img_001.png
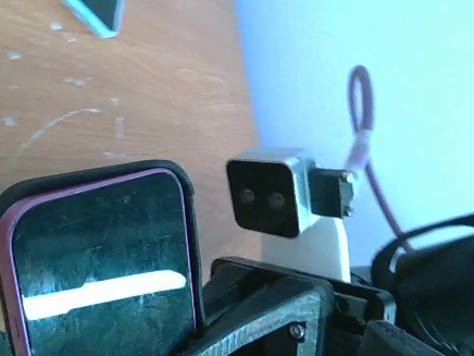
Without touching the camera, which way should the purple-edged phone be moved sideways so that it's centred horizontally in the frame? right
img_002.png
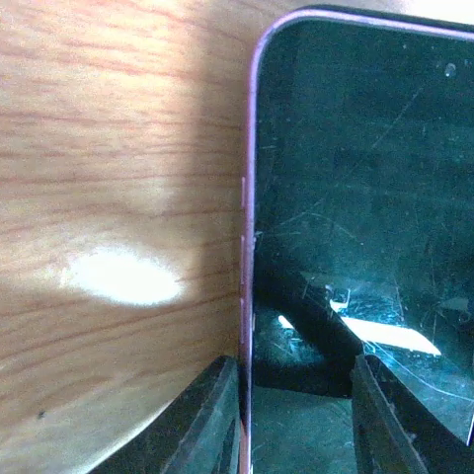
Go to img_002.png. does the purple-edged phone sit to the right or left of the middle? right
